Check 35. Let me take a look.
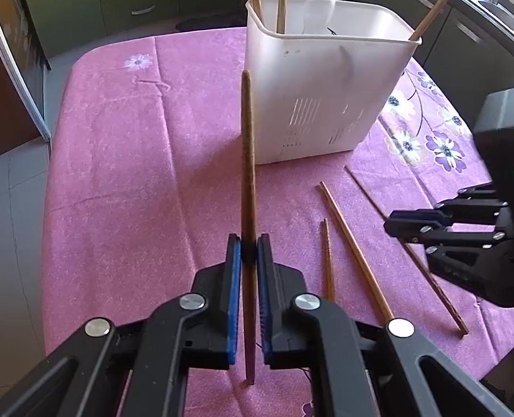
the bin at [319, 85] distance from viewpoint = 8.6 inches.
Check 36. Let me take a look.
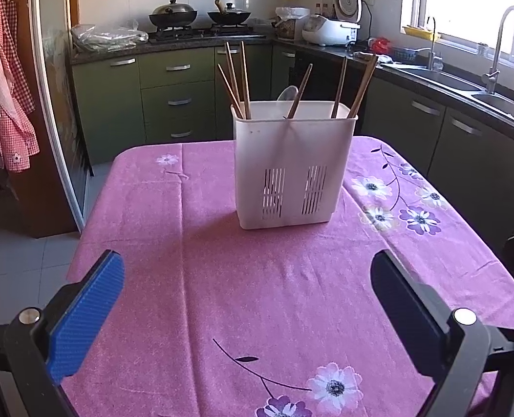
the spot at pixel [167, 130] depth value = 72.0 inches.
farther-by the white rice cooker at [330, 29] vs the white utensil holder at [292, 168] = 42.0 inches.
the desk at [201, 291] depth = 12.7 inches.
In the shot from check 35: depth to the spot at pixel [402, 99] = 15.5 inches.
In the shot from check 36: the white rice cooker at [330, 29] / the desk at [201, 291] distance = 63.2 inches.
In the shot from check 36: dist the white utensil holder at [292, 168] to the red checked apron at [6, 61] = 44.6 inches.
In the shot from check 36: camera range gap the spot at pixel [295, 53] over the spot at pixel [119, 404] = 53.0 inches.
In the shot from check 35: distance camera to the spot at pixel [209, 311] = 3.2 inches.
